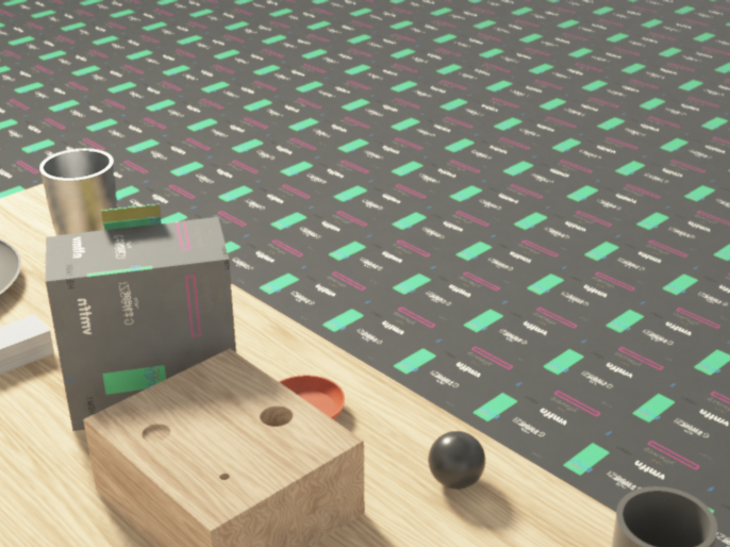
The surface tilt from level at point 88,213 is 87°.
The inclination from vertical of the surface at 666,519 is 0°.
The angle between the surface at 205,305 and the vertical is 0°.
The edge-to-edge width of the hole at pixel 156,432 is 1.9cm.
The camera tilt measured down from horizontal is 31°.
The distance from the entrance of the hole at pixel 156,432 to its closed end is 0.3cm.
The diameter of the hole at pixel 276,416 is 2.2cm.
